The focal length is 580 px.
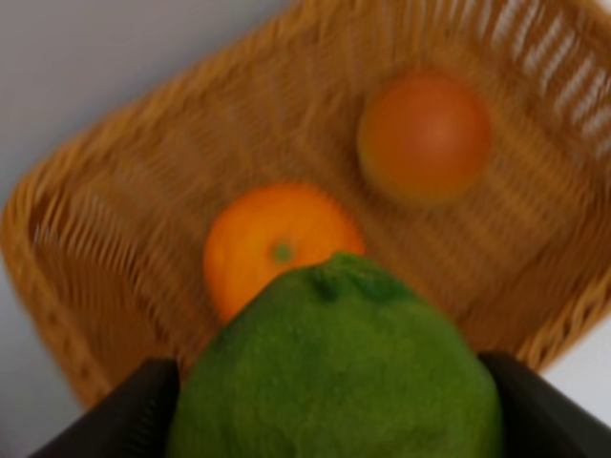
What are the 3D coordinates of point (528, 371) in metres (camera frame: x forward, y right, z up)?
(0.108, 0.040, -0.026)

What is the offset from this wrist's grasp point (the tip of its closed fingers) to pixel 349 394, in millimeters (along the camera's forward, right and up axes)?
(-33, 3, 5)

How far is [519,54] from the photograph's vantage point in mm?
342

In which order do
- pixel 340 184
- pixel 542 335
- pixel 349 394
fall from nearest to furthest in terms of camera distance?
pixel 349 394 → pixel 542 335 → pixel 340 184

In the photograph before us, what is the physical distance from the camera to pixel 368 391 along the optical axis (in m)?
0.091

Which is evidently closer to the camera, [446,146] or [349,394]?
[349,394]

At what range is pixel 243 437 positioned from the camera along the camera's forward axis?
0.295 feet

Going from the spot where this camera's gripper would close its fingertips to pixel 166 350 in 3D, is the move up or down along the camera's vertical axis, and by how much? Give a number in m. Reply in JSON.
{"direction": "down", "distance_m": 0.029}

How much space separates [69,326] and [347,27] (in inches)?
8.22

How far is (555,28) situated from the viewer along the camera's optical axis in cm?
31.6

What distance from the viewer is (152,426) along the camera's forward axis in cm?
10.2

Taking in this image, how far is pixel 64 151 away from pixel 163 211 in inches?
2.37

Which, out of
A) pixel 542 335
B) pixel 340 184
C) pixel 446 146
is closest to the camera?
pixel 542 335

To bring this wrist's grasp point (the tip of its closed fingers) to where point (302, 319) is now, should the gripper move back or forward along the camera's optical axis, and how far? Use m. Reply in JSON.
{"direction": "back", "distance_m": 0.025}

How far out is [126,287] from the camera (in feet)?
0.974

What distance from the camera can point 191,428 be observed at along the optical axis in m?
0.096

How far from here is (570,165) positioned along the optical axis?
0.336 m

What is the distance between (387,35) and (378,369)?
285mm

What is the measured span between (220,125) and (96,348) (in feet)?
0.428

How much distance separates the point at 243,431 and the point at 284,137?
0.256m

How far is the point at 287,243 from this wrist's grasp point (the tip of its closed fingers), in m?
0.139

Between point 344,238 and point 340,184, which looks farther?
point 340,184

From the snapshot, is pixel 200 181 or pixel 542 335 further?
pixel 200 181

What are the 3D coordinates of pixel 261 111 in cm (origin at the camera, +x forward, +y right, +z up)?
(31.7, -2.7, 6.7)

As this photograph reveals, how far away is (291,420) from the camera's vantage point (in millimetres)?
89

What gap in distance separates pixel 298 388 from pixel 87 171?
21.8 centimetres

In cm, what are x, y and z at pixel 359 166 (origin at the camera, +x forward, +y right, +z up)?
(33.0, 2.8, 3.8)
